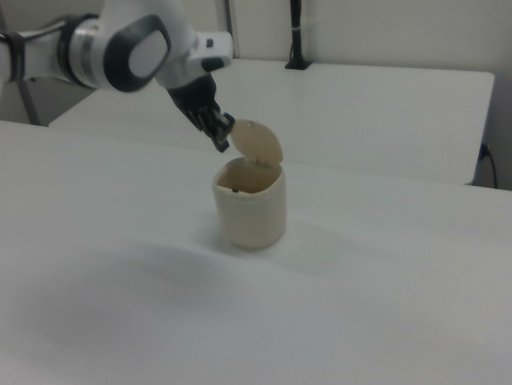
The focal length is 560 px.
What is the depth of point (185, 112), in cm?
96.6
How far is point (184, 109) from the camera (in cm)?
88.3
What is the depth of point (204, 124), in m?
0.93
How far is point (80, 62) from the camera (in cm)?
74.1
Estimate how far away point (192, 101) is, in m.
0.87
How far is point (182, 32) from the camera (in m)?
0.79
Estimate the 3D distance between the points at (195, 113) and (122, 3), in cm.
25.3
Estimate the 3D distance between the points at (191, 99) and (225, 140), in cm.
12.9
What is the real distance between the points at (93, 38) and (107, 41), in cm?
2.7
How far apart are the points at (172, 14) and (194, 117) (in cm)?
20.7
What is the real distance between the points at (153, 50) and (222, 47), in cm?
12.4
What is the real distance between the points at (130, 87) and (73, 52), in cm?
9.1
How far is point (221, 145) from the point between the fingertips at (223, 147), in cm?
2.3
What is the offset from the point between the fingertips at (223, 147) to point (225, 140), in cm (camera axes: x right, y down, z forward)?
0.3, -1.1, -2.5
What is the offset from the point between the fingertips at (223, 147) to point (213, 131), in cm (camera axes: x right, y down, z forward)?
-1.8, -2.5, -5.5
